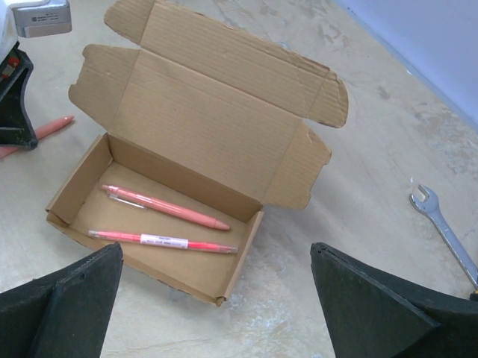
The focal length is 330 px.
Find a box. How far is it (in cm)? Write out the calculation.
Location: (198, 100)
Edges: (69, 97), (307, 202)
Apparent span = √((307 − 69)² + (202 − 97)²) = 260 px
Real span ≈ 24.3 cm
Depth = focal length × real span ÷ apparent span = 330 × 24.3 ÷ 260 = 30.8 cm
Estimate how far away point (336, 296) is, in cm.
11.6
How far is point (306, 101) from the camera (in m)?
0.289
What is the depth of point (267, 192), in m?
0.313
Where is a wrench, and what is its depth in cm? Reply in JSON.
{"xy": [427, 206], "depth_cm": 39.4}
